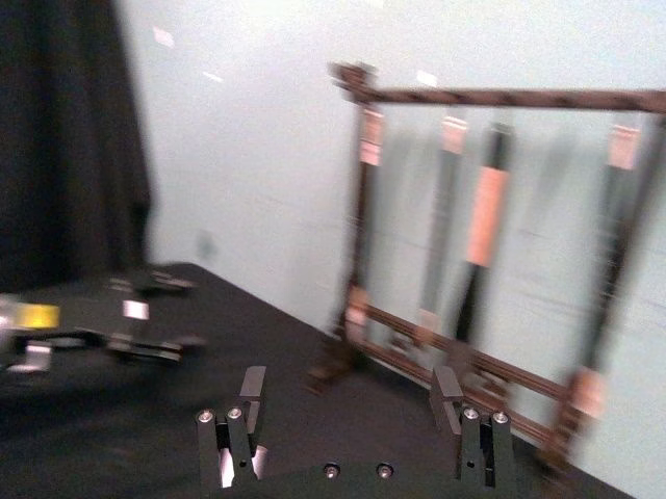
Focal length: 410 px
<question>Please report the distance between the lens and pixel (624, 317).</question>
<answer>13.4 in</answer>
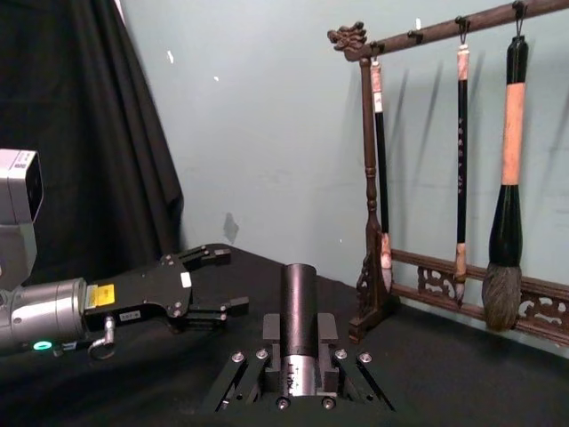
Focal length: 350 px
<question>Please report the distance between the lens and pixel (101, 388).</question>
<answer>15.8 in</answer>
